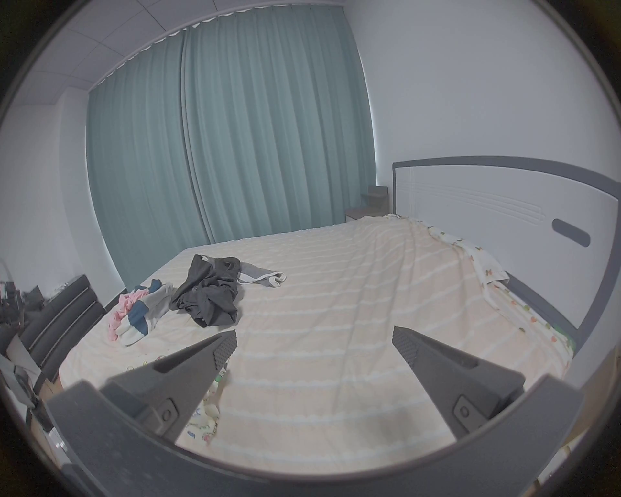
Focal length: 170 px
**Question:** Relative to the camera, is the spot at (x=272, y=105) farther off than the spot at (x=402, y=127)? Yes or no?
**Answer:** Yes

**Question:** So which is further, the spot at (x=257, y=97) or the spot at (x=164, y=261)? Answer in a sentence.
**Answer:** I'd go with the spot at (x=164, y=261).

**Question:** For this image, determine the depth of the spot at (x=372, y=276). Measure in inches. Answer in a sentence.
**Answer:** It's about 24.4 inches away.

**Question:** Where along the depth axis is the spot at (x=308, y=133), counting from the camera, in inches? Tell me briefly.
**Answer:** Around 52.6 inches.

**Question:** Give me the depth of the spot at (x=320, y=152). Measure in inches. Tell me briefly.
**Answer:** Roughly 55.3 inches.

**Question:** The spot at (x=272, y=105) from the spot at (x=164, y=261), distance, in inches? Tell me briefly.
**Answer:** roughly 77.4 inches

